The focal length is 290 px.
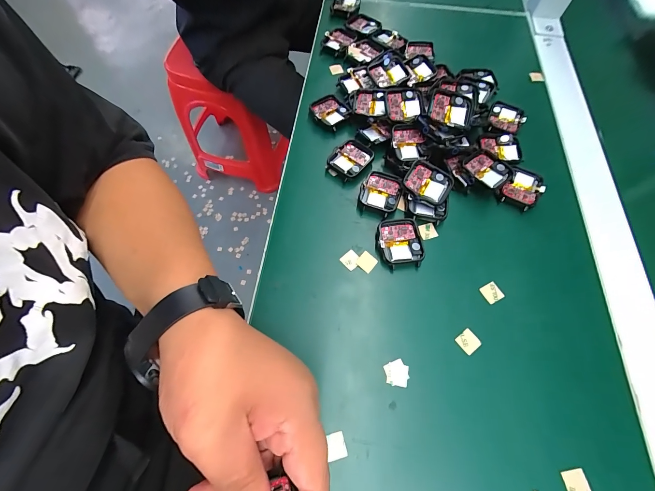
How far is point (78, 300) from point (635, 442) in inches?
15.77

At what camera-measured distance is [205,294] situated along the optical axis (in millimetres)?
181

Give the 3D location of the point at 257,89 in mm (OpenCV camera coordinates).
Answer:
(-146, -324, 612)

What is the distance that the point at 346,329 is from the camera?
0.240 meters

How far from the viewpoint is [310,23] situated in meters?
0.719

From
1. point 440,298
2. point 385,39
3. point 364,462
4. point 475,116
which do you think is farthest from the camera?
point 385,39

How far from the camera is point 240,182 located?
1.125 m

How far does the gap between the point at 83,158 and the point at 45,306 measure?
11.4 centimetres

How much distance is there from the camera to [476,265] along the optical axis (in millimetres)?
264

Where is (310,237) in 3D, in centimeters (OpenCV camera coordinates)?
(-1.6, -0.7, 27.5)

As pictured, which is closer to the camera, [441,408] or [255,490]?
[255,490]

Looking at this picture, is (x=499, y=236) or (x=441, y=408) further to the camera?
(x=499, y=236)

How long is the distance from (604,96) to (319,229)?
159.5cm

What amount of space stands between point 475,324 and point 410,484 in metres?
0.124

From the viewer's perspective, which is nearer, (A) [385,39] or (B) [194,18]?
(A) [385,39]

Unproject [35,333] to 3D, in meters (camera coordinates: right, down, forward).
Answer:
(-0.196, 0.059, 0.197)

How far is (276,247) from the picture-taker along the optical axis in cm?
27.1

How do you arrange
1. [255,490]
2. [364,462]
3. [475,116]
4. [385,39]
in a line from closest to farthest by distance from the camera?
[255,490] → [364,462] → [475,116] → [385,39]

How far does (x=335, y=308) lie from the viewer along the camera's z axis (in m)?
0.248

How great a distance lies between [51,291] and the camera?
7.71 inches

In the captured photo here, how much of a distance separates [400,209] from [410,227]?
26 mm

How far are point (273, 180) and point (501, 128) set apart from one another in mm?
882

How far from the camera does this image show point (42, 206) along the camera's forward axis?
0.631 feet
